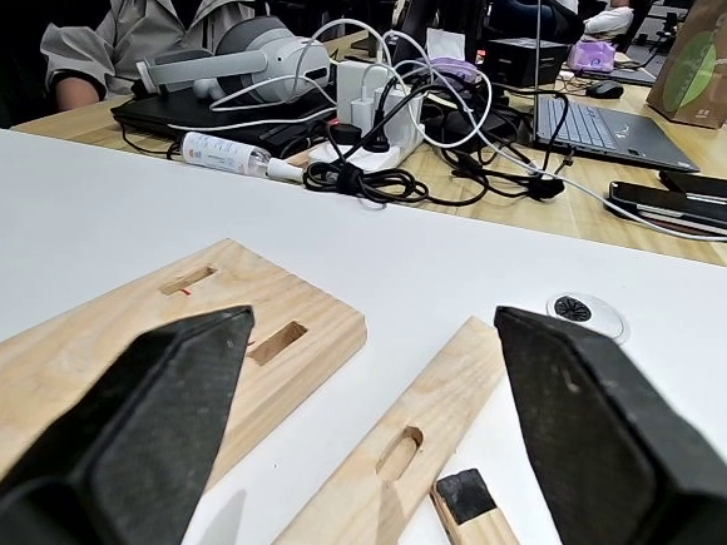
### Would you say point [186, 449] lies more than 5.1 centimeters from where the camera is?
yes

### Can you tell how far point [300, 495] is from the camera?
From the viewpoint of this photo, point [300, 495] is 17.7 centimeters away.

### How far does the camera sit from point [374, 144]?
Relative to the camera, point [374, 144] sits at a depth of 49.5 centimeters.

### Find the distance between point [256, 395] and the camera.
Seen from the camera, point [256, 395] lies at a depth of 19.1 centimeters.

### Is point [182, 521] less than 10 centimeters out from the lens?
yes

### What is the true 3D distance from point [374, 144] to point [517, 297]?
Straight-line distance, point [374, 144] to point [517, 297]: 28.8 centimeters.

